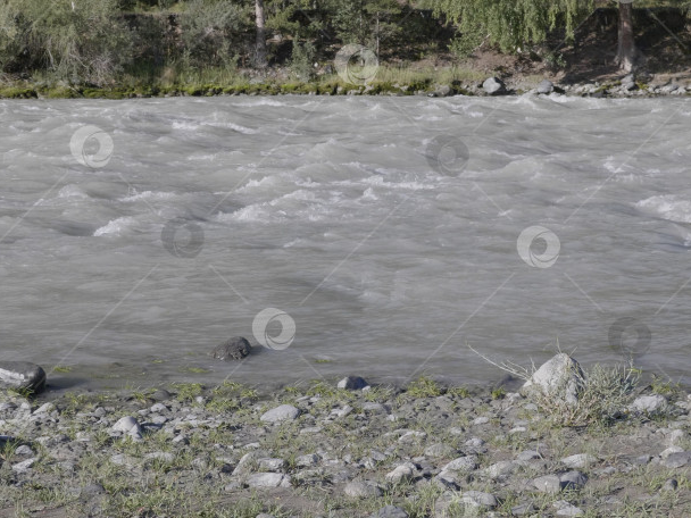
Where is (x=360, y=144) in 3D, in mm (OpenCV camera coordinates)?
(338, -2523, 20472)

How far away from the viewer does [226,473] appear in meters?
5.30

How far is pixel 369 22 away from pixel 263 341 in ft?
118

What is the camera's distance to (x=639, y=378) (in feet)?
24.1

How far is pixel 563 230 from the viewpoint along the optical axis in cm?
1311

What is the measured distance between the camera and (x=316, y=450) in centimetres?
568

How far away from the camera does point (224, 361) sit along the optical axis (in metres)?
8.19

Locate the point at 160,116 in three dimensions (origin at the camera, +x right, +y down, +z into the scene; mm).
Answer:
(-5127, -3959, 25682)

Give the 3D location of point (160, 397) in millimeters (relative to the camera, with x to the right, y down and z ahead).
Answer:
(-1406, 1051, 7044)

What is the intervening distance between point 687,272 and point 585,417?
19.0 ft

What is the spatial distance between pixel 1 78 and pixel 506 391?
111 feet

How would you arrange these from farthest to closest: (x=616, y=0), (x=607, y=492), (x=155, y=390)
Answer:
(x=616, y=0) > (x=155, y=390) > (x=607, y=492)

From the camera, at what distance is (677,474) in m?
5.08

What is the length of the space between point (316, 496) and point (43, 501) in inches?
56.1

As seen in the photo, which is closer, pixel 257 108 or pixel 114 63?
pixel 257 108

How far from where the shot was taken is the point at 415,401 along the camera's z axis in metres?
6.79

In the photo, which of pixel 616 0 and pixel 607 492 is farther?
pixel 616 0

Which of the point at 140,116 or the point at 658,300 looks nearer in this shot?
the point at 658,300

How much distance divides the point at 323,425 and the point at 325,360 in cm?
205

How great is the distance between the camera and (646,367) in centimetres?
787

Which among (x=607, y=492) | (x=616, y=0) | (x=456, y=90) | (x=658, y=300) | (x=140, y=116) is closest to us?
(x=607, y=492)

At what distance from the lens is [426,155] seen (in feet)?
63.6

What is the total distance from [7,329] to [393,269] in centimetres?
456
